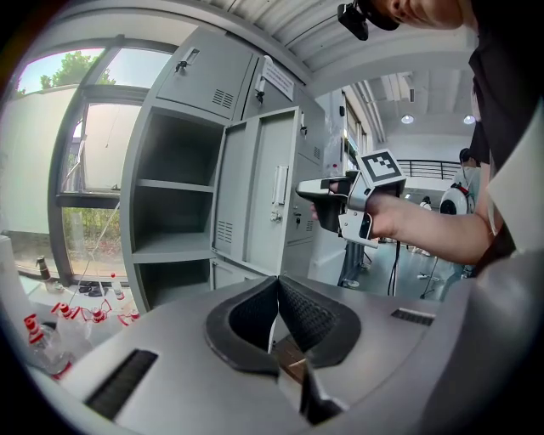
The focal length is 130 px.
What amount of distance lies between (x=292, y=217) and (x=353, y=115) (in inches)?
210.62

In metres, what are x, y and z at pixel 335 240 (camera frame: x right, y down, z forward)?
(0.474, 0.190, 0.931)

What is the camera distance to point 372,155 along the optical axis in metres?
0.169

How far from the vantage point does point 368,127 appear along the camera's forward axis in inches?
151.60

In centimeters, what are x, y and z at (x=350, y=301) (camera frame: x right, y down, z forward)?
(4.5, 5.1, 6.1)

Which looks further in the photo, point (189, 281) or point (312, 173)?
point (312, 173)

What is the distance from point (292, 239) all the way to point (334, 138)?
3.306 feet

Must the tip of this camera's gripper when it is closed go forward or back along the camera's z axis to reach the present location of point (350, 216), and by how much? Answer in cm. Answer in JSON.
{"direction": "forward", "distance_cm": 7.9}

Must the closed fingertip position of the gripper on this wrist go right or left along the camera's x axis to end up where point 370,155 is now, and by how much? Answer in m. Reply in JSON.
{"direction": "right", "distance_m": 0.149}

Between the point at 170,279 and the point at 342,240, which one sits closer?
the point at 170,279

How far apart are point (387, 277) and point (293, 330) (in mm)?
2420

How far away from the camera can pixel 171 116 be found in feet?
0.904

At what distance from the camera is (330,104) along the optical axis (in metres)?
1.651

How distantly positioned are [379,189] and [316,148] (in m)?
0.677

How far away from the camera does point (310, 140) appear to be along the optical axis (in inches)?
26.39

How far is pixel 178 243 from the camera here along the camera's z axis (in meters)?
0.387

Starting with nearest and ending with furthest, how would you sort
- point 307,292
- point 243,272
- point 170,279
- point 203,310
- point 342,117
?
point 203,310 → point 307,292 → point 243,272 → point 170,279 → point 342,117

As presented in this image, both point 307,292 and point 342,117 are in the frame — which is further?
point 342,117

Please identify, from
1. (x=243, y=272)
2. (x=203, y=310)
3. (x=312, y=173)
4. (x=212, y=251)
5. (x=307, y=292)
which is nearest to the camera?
(x=203, y=310)

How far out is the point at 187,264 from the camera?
2.095 feet

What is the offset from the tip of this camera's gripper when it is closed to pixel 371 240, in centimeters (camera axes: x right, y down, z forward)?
(14.7, -1.3, 6.4)

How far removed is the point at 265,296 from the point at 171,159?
0.662 m

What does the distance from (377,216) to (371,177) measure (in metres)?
0.063

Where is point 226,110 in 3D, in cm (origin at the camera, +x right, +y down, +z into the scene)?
(-16.4, -36.6, 35.6)

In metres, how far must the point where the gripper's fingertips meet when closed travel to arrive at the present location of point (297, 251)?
0.636

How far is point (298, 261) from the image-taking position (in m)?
0.733

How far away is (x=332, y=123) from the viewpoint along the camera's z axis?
3.173 ft
